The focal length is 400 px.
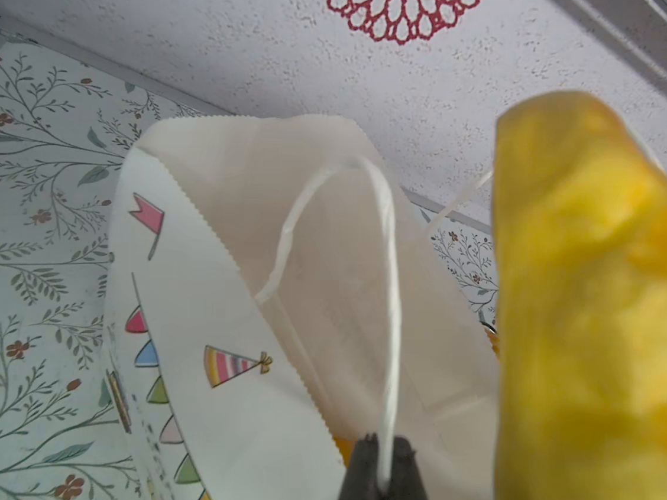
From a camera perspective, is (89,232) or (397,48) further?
(397,48)

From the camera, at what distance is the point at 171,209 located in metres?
0.16

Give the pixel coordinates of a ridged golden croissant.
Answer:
(614, 343)

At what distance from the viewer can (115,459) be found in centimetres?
33.3

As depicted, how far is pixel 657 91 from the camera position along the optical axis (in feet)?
1.64

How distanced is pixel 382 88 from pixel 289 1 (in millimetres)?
153

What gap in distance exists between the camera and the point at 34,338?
0.35m

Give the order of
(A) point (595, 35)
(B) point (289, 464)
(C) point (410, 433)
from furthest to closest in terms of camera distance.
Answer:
(A) point (595, 35) → (C) point (410, 433) → (B) point (289, 464)

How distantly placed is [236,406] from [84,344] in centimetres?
26.7

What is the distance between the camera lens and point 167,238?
0.17m

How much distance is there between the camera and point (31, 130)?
1.399 feet

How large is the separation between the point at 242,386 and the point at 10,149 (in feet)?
1.29

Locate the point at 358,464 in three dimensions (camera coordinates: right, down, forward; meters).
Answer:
(0.006, 0.041, 0.084)

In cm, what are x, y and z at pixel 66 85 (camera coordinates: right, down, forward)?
(-28.6, -17.0, 46.6)

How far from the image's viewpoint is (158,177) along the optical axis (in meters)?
0.17

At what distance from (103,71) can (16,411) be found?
353 mm

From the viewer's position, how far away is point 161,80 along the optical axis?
1.778ft

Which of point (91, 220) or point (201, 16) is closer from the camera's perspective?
point (91, 220)
